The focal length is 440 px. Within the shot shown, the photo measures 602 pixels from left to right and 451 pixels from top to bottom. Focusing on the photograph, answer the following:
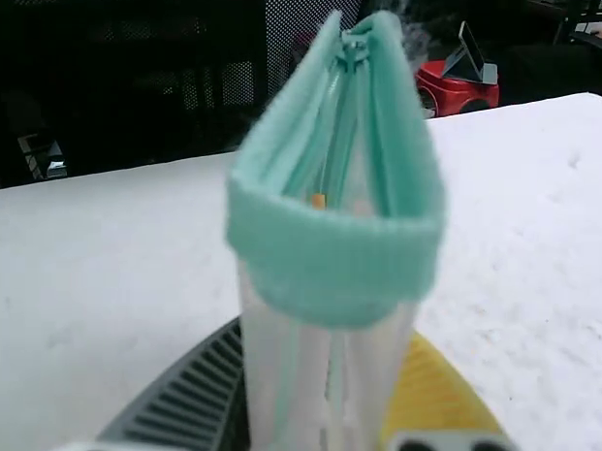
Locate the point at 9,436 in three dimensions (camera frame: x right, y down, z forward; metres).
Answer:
(-0.176, 0.127, 0.263)

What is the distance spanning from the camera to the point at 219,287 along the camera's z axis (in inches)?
14.23

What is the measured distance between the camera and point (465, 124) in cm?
60.8

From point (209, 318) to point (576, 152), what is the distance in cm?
49.6

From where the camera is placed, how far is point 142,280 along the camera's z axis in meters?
0.367

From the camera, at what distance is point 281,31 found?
1.862 feet

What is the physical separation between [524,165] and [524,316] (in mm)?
249

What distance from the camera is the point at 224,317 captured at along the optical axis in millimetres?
337

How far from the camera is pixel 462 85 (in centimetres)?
168.8

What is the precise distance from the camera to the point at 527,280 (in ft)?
1.217

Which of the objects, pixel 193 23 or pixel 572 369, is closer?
pixel 572 369

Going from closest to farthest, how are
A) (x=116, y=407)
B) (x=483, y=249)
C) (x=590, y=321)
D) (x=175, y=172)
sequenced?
(x=116, y=407) → (x=590, y=321) → (x=483, y=249) → (x=175, y=172)

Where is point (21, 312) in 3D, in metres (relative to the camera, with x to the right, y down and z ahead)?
(-0.214, 0.067, 0.339)

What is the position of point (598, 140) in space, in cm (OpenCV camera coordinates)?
(39.4, -11.3, 57.7)

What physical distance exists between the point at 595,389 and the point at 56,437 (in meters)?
0.346

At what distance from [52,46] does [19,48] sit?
38mm

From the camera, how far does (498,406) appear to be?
28.1 cm

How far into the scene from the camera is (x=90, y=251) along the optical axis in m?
0.394

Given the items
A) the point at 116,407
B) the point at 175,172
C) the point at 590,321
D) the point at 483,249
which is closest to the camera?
the point at 116,407

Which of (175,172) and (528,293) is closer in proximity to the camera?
(528,293)

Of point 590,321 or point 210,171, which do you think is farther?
point 210,171

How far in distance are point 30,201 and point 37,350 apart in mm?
202

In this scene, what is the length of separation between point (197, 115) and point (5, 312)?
0.375m
